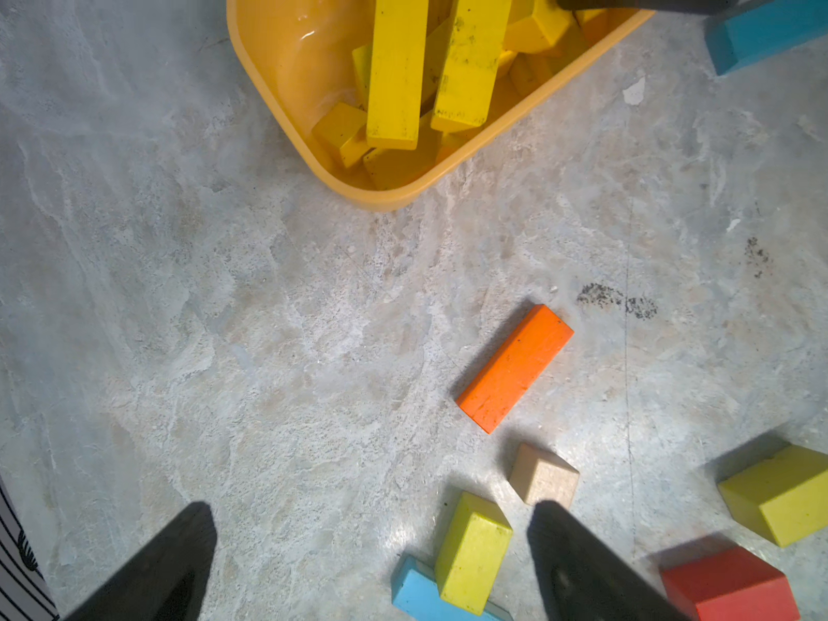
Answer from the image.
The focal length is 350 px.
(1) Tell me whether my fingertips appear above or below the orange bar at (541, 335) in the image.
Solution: Below.
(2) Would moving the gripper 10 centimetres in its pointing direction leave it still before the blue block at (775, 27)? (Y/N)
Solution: Y.
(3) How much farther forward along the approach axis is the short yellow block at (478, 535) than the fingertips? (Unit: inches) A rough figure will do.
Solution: 3 inches.
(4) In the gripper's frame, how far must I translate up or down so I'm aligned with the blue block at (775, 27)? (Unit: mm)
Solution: Up: 143 millimetres.
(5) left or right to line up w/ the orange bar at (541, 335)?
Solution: Right.
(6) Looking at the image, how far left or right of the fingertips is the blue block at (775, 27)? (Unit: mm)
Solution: Right: 267 millimetres.
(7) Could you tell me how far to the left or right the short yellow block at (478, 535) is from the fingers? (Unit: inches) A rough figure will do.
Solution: Right: 3 inches.
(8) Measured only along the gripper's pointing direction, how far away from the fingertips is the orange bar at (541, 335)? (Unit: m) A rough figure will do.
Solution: 0.14 metres.
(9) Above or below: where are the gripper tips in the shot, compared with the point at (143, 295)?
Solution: Below.
